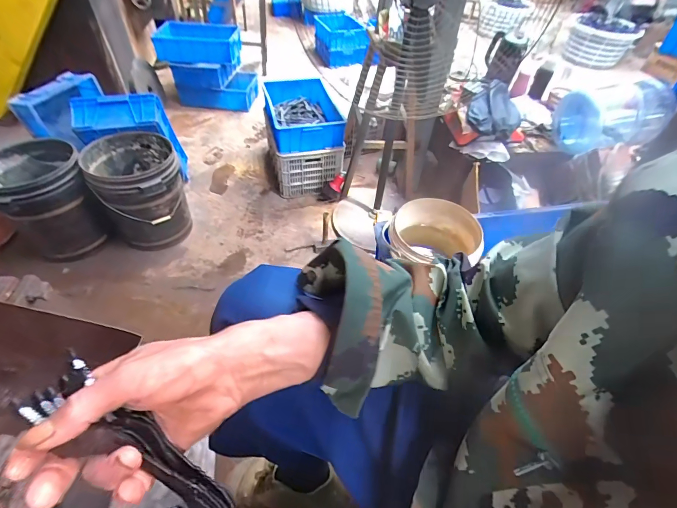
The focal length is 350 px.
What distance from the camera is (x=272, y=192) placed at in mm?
2145

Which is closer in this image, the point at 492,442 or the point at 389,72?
the point at 492,442

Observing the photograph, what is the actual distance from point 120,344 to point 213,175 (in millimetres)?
1917

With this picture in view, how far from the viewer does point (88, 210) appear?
1.56 meters

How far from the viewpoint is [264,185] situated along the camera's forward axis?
85.80 inches

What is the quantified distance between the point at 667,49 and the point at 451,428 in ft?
6.27

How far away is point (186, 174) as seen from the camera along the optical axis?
2.18m

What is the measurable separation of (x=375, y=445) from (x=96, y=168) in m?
1.81

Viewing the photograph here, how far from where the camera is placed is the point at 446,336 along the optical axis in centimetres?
32.5

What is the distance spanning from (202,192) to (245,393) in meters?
2.05

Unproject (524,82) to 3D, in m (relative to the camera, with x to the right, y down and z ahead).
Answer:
(0.916, -0.847, 1.734)

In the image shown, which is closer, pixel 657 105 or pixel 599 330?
pixel 599 330

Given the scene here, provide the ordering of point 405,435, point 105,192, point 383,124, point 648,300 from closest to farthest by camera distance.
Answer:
point 648,300 → point 405,435 → point 105,192 → point 383,124

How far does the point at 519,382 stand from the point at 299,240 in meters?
1.61

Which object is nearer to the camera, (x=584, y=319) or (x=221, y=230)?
(x=584, y=319)

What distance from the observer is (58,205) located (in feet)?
4.73

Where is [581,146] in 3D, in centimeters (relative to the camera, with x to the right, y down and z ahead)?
(105.1, -46.3, 151.8)

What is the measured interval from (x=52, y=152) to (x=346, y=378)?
1883mm

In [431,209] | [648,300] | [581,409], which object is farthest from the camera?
[431,209]

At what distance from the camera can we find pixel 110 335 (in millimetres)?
410

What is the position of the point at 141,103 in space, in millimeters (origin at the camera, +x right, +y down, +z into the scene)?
(-931, -709, 1656)

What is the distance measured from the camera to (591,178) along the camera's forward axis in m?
1.45

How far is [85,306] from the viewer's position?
141.4cm
